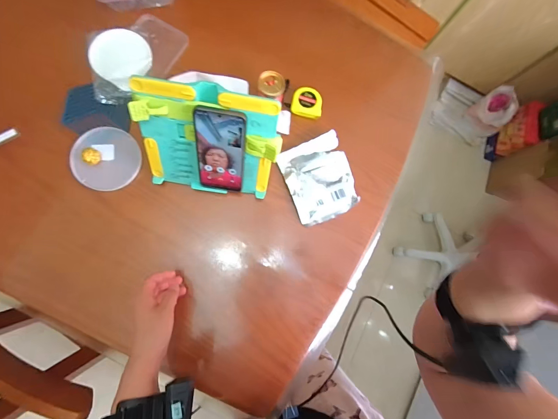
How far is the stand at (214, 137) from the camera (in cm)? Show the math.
Edge pixels: (128, 111), (280, 111)
True span ~ 25.4 cm
Span in the image = 280 - 128 = 152 px
Focal length ~ 280 px
Depth = focal length * true span / span in the image = 280 * 25.4 / 152 = 46.8 cm
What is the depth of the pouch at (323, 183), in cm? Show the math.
Edge pixels: (303, 142), (334, 218)
True span ~ 16.4 cm
Span in the image = sqrt((334 - 303)**2 + (218 - 142)**2) = 82 px
Depth = focal length * true span / span in the image = 280 * 16.4 / 82 = 56.0 cm
